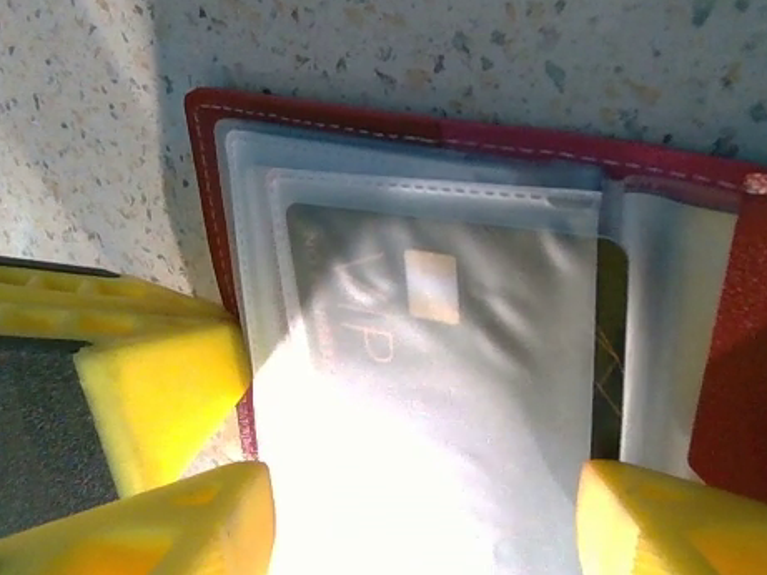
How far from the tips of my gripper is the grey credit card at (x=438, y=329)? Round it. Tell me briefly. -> Estimated at 3 centimeters.
